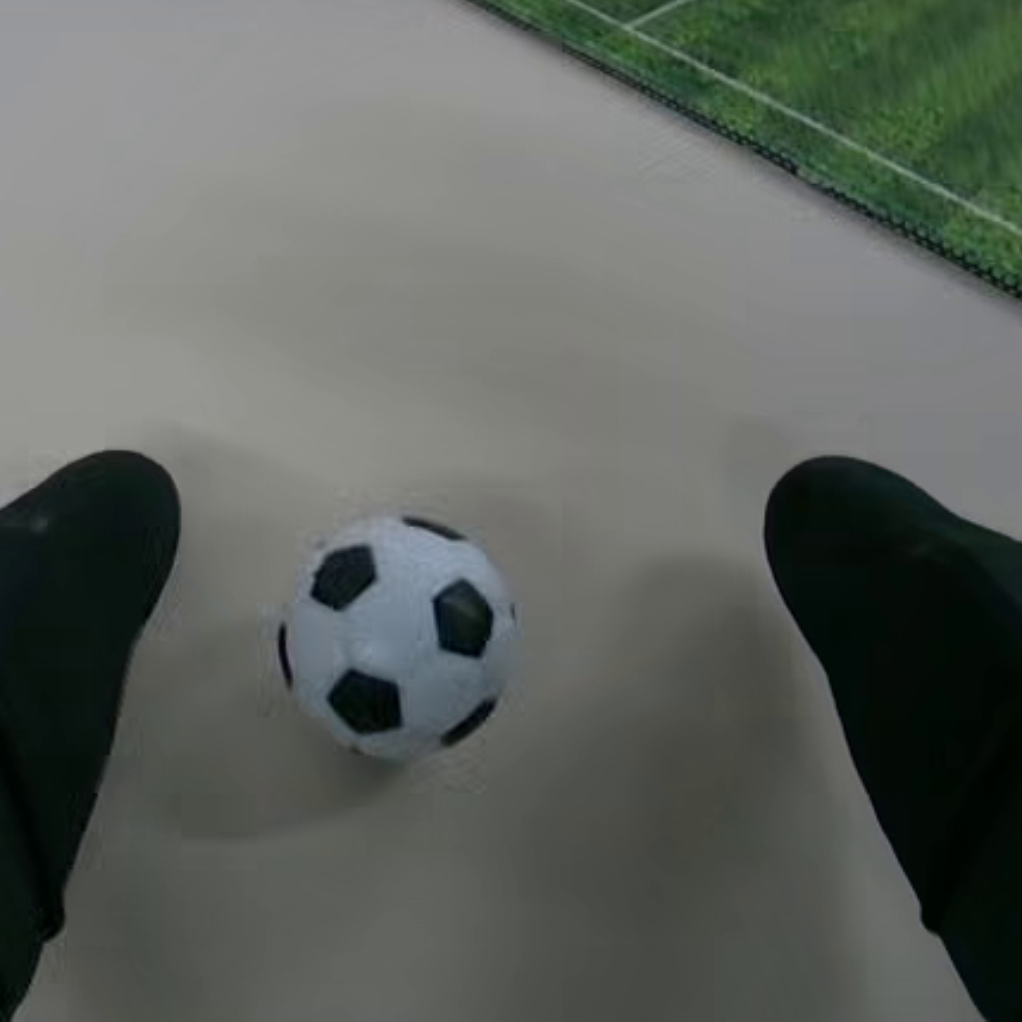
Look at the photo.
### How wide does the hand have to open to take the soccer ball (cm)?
2.0

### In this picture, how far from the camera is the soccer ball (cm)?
8.2

